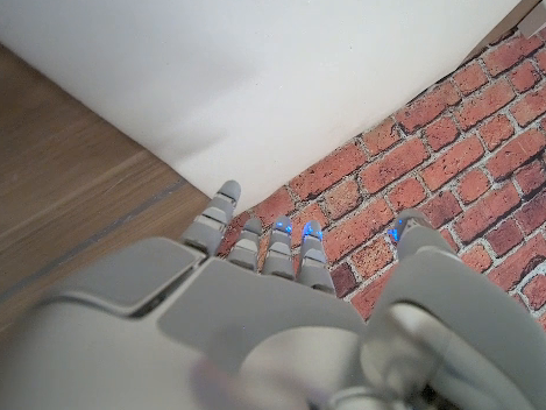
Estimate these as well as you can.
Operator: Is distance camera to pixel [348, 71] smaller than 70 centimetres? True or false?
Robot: True
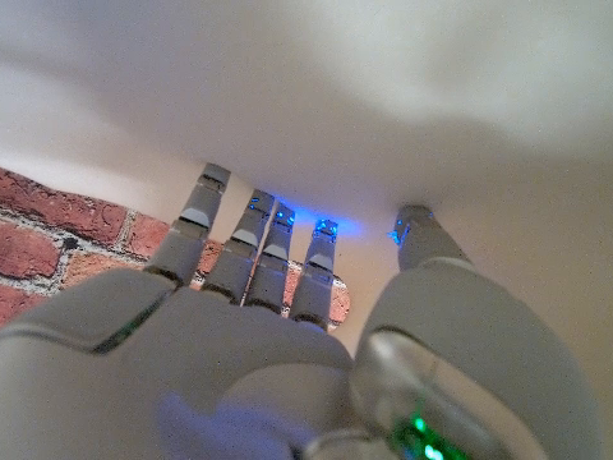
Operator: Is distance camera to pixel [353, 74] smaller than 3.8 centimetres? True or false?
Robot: False
